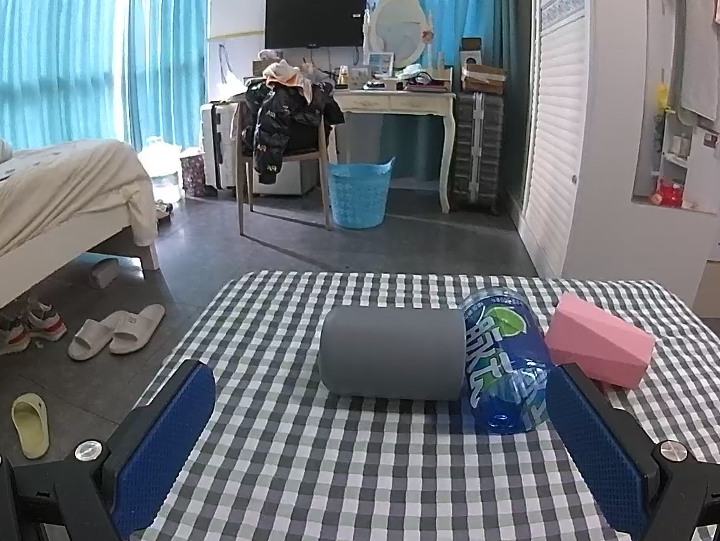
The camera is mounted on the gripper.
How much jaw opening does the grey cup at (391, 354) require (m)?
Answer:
0.067m.
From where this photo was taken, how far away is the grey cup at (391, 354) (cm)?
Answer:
27.2cm.
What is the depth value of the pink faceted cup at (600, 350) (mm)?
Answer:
290mm.
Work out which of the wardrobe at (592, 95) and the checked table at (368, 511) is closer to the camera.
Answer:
The checked table.
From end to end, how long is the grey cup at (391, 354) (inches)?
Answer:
4.0in.
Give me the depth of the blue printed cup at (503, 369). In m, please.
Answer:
0.245m.
